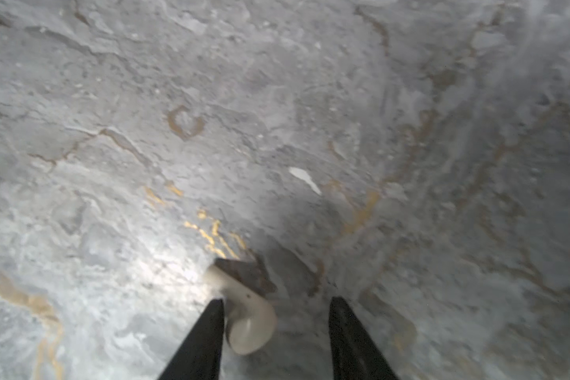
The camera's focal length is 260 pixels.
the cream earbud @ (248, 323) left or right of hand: Left.
